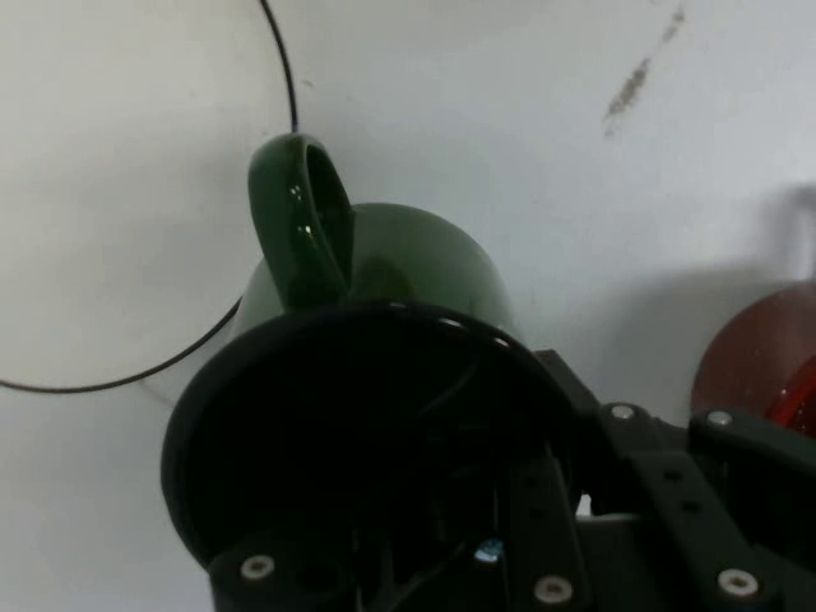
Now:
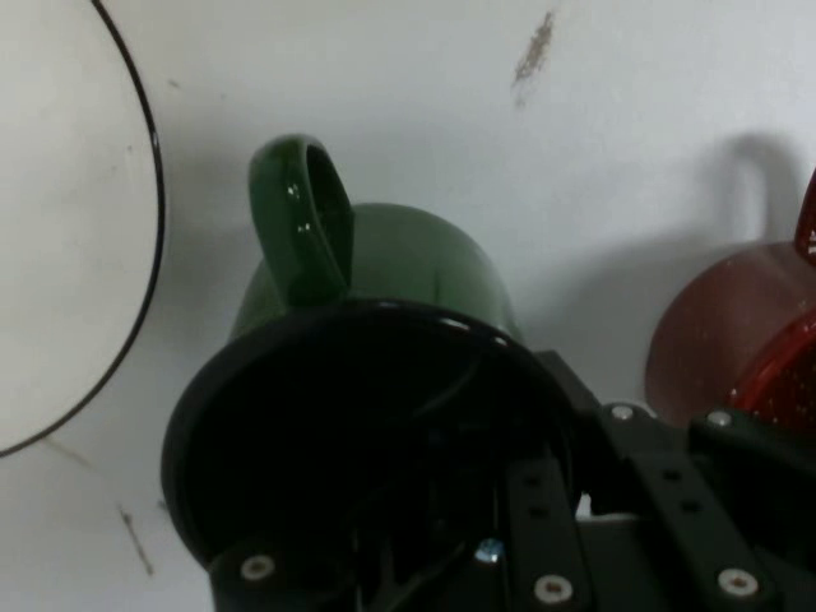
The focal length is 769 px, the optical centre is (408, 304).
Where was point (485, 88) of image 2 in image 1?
[580, 117]
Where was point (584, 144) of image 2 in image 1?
[663, 177]
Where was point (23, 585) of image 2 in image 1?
[100, 513]
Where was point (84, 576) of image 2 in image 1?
[157, 511]
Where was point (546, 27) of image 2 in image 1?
[641, 71]
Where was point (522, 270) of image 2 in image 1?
[592, 282]
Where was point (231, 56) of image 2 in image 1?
[363, 64]
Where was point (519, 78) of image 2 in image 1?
[611, 112]
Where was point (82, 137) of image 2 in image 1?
[223, 117]
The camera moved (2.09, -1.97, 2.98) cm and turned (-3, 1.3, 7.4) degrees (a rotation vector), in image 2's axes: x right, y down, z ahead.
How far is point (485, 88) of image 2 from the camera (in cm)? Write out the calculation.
Match in image 1: (580, 117)
Lens distortion: small
Without the rotation = (580, 117) rotated by (3, -1.3, -7.4) degrees = (536, 55)
Disparity in x = 536 - 485 = 51 px
Pixels from centre = 536 - 408 = 128 px
Depth = (focal length × move right - pixels from centre × move ahead) / disparity = (769 × 2.09 - 128 × 2.98) / 51 = (1607.21 - 381.44) / 51 = 1225.77 / 51 = 24.0 cm
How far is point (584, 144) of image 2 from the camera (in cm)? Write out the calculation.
Match in image 1: (663, 177)
Lens distortion: small
Without the rotation = (663, 177) rotated by (3, -1.3, -7.4) degrees = (625, 105)
Disparity in x = 625 - 584 = 41 px
Pixels from centre = 625 - 408 = 217 px
Depth = (focal length × move right - pixels from centre × move ahead) / disparity = (769 × 2.09 - 217 × 2.98) / 41 = (1607.21 - 646.66) / 41 = 960.55 / 41 = 23.4 cm
